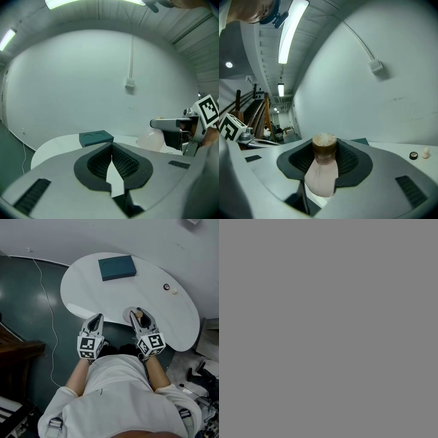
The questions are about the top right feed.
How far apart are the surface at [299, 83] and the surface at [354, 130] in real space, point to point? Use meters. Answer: 2.142 m.
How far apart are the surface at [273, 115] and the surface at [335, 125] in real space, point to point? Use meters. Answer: 4.949 m.
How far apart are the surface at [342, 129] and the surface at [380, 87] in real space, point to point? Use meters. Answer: 0.584 m.
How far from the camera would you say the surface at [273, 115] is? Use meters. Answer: 3.787 m.
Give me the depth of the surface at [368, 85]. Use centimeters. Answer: 46.1 cm.
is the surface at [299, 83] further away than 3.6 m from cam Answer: No.
